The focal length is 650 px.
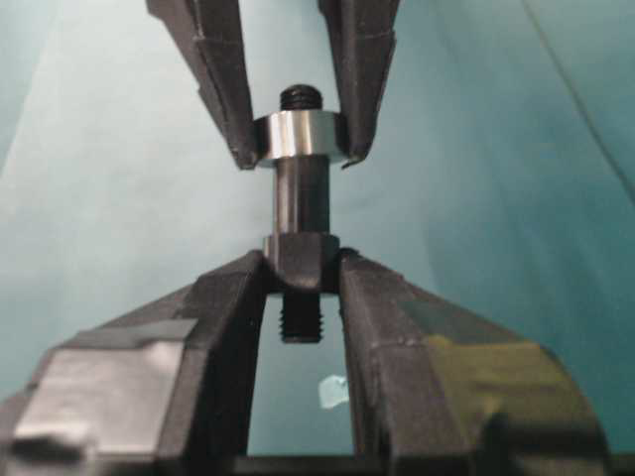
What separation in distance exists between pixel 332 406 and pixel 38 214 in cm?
19.7

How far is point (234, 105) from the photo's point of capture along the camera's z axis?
0.451 ft

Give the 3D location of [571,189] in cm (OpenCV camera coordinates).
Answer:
(12.5, -2.8, 31.1)

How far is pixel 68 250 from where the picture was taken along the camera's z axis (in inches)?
12.85

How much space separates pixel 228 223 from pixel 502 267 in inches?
5.26

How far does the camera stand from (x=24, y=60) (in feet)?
1.462

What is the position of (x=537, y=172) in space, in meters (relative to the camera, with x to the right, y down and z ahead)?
(0.111, -0.038, 0.321)

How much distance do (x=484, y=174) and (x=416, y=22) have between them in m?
0.145

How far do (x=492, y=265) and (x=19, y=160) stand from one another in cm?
27.4

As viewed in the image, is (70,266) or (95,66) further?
(95,66)

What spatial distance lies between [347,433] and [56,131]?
10.37 inches

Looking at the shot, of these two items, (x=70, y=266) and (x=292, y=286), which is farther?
(x=70, y=266)

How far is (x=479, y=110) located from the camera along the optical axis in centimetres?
35.5

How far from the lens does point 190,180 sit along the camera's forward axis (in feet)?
1.140

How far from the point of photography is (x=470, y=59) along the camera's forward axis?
0.386m

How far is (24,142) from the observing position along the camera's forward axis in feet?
1.271

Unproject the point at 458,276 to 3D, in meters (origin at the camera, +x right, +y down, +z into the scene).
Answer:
(0.065, 0.013, 0.287)

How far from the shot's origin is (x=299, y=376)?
0.265 metres

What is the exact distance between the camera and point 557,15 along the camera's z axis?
0.401m

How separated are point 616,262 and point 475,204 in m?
0.068

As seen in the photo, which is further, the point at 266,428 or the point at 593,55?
the point at 593,55

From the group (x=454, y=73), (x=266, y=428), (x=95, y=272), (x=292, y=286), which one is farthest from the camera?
(x=454, y=73)

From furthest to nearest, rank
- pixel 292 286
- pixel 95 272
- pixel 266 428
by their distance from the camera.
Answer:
1. pixel 95 272
2. pixel 266 428
3. pixel 292 286
